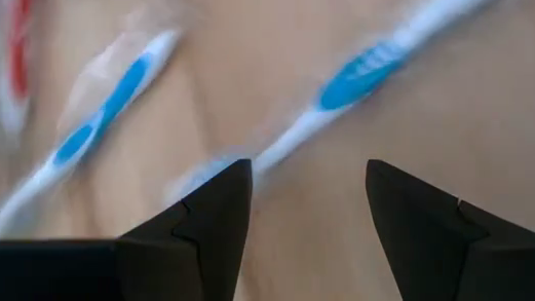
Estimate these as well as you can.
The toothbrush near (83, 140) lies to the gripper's left.
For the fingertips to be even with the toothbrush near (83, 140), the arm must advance 5.2 centimeters.
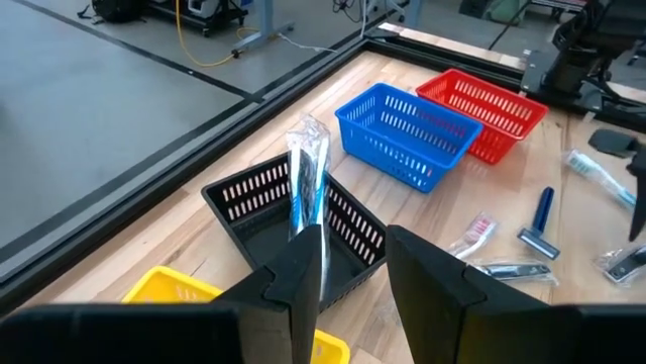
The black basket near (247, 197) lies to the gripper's left.
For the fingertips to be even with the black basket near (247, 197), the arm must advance 21.0 centimeters.
